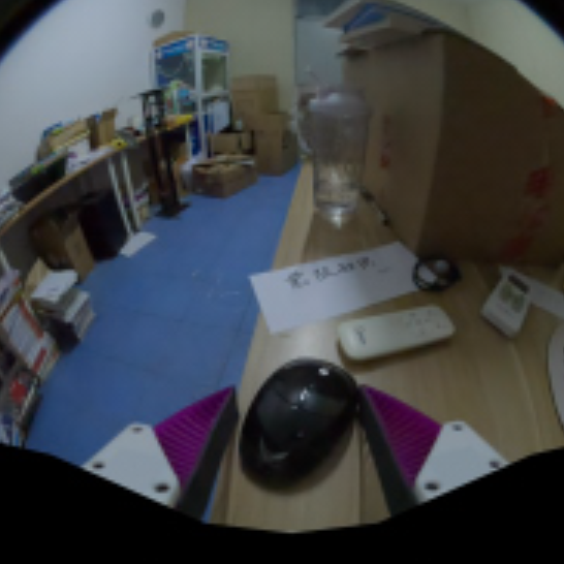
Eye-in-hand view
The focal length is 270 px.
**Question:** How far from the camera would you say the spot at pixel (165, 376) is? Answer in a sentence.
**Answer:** The depth is 101.8 cm.

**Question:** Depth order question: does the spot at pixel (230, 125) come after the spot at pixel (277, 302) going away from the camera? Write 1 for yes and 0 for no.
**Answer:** 1

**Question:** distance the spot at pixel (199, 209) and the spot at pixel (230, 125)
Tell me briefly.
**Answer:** Around 134.5 cm.

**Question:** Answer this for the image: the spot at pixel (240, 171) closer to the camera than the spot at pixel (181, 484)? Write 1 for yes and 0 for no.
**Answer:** 0

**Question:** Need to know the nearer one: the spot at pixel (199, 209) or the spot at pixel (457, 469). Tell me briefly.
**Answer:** the spot at pixel (457, 469)

